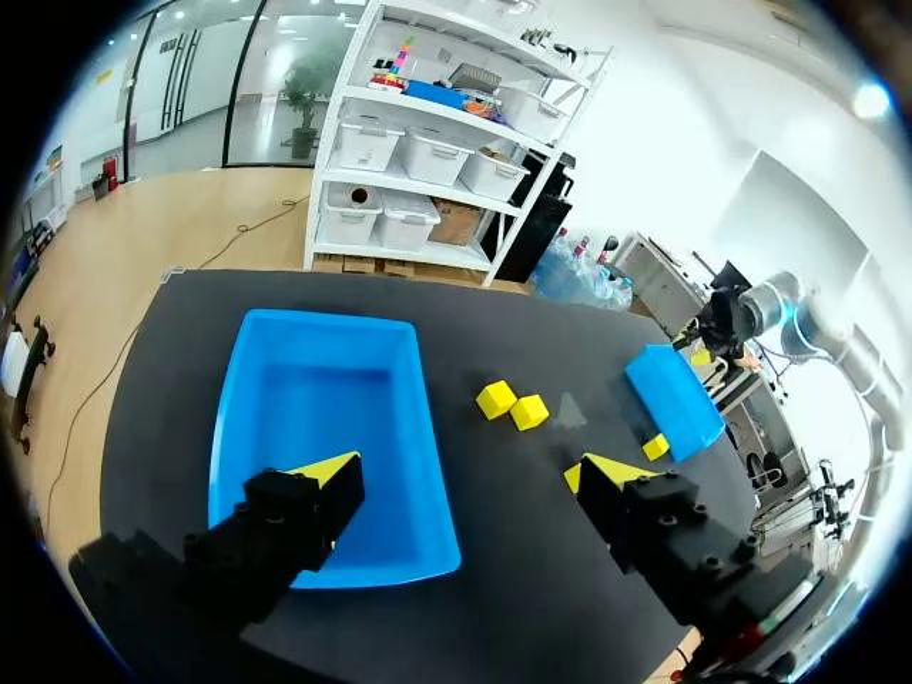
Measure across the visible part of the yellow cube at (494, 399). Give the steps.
Real size ≈ 3.9 cm
Edges: (482, 408), (510, 389)
Size in pixels = sqrt((510 - 482)^2 + (408 - 389)^2) = 34 px
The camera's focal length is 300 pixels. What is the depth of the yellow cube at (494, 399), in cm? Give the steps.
Depth = focal length * real size / size in pixels = 300 * 3.9 / 34 = 34.4 cm
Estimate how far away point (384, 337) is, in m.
0.290
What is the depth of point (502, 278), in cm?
201.4
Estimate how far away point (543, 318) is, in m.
0.538
